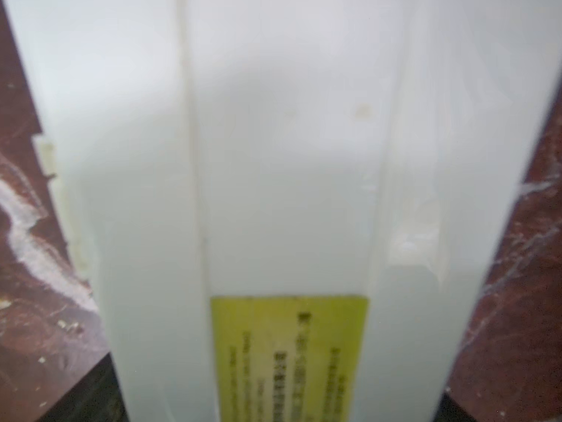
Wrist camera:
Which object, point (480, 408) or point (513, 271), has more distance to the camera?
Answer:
Point (480, 408)
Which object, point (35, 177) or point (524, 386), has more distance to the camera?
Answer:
Point (524, 386)
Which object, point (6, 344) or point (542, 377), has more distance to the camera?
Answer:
Point (542, 377)
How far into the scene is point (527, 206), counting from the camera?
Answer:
About 3.9 in
